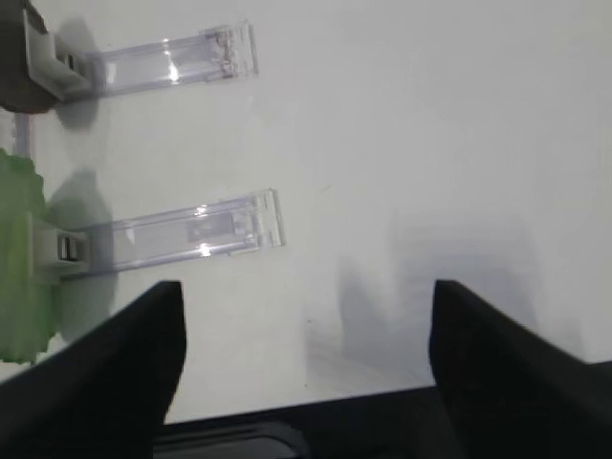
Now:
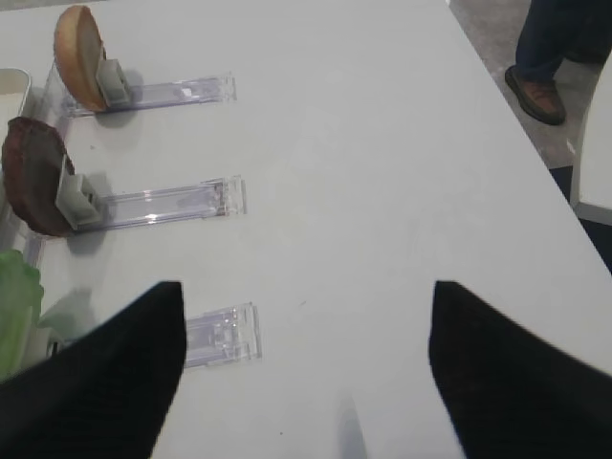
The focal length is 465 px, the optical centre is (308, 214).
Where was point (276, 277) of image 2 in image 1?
[297, 156]
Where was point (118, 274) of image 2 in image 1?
[120, 153]
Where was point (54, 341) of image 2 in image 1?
[65, 237]
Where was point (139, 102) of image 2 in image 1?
out of view
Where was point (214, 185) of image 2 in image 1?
[216, 36]
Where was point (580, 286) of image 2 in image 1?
out of view
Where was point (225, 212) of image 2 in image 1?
[232, 74]
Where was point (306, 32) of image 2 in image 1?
out of view
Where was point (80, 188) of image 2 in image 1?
[55, 53]
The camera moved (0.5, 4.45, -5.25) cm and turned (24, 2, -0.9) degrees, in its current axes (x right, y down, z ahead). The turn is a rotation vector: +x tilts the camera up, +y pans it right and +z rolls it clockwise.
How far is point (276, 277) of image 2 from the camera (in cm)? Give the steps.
Match in image 1: (297, 156)
Lens distortion: small
With the camera's turn undone = (297, 156) rotated by (-24, -2, 0.9) degrees = (279, 355)
Shift in y = 355 − 277 = 78 px
Pixels from centre = 355 − 214 = 141 px
Depth = (focal length × move down − pixels from centre × move ahead) ÷ shift = (465 × 4.45 − 141 × (-5.25)) ÷ 78 = (2069.25 − (-740.25)) ÷ 78 = 2809.5 ÷ 78 = 36.0 cm
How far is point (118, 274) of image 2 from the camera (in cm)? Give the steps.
Match in image 1: (120, 153)
Lens distortion: small
With the camera's turn undone = (120, 153) rotated by (-24, -2, 0.9) degrees = (93, 349)
Shift in y = 349 − 274 = 75 px
Pixels from centre = 349 − 214 = 135 px
Depth = (focal length × move down − pixels from centre × move ahead) ÷ shift = (465 × 4.45 − 135 × (-5.25)) ÷ 75 = (2069.25 − (-708.75)) ÷ 75 = 2778 ÷ 75 = 37.0 cm
